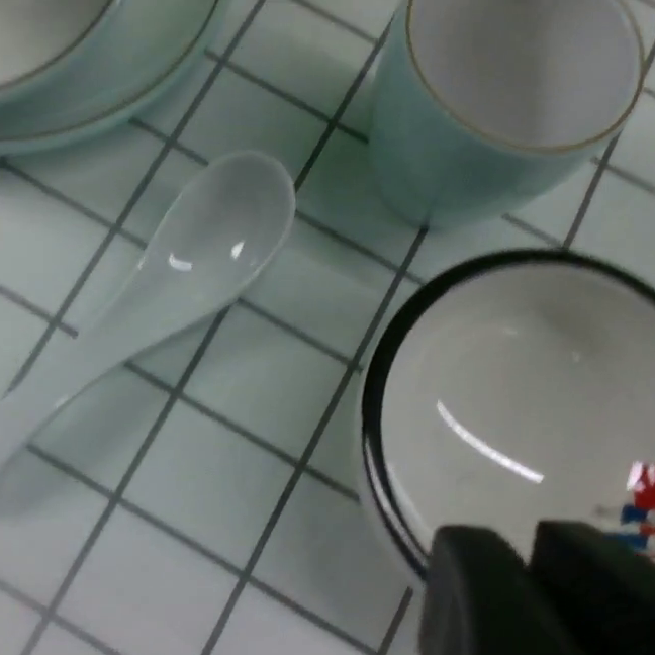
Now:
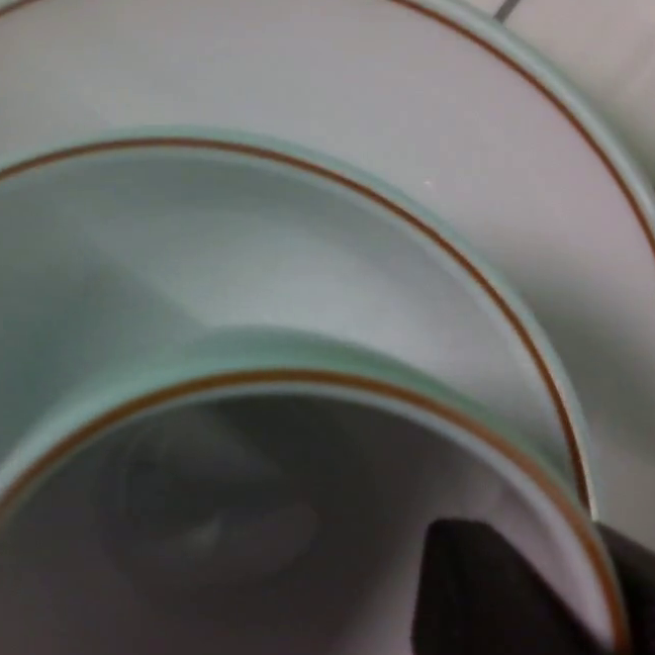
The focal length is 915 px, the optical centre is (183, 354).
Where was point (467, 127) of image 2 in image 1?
out of view
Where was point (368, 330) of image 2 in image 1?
out of view
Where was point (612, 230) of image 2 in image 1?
out of view
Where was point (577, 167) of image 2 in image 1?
out of view
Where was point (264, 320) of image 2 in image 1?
out of view
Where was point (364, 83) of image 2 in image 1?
out of view
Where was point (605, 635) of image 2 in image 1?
on the gripper
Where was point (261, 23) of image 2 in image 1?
out of view
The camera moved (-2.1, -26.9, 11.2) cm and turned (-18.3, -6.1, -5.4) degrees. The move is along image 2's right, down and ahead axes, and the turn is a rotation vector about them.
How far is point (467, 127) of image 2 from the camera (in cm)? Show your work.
Same point in image 1: out of view, so can't triangulate
Depth by eye ≈ 16.9 cm
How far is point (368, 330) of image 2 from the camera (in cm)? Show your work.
Same point in image 1: out of view, so can't triangulate
Depth by eye ≈ 18.0 cm
